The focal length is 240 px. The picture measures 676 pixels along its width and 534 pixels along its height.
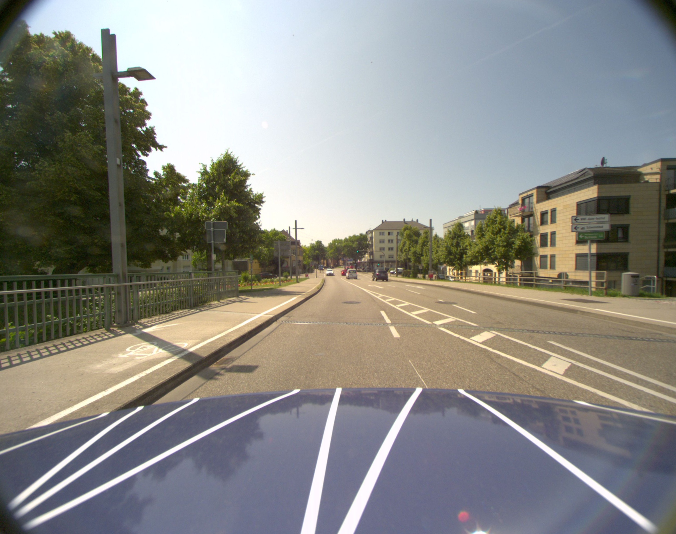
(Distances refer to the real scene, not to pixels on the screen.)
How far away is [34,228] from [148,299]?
1055 centimetres

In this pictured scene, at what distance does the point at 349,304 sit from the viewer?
35.2ft

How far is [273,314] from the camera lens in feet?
26.6

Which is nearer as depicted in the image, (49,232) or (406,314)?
(406,314)

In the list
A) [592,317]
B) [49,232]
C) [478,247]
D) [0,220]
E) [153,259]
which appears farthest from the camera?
[478,247]

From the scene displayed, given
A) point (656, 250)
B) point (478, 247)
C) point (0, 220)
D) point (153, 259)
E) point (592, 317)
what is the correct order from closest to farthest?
point (592, 317)
point (0, 220)
point (153, 259)
point (478, 247)
point (656, 250)

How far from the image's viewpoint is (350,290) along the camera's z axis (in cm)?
1786

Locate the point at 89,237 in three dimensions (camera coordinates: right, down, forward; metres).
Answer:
(-13.67, -1.78, 13.00)

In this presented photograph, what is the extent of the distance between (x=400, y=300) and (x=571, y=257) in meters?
26.0

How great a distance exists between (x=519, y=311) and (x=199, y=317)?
1101 cm

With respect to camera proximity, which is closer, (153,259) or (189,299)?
(189,299)

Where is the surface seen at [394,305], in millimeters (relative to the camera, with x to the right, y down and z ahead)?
(2331, 1511, 10011)

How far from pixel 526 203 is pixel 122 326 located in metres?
42.3

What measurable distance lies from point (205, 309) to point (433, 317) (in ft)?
26.6

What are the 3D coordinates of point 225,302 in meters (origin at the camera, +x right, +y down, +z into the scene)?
(-5.08, 1.49, 10.63)

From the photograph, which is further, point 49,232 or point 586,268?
point 586,268

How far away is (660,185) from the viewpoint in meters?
22.1

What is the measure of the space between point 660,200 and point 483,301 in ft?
87.0

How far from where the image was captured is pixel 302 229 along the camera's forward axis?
94.5 feet

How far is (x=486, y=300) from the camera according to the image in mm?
11825

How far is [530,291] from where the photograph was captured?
45.1 ft

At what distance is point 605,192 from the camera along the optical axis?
22513 millimetres

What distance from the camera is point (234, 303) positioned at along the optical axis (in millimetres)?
10553
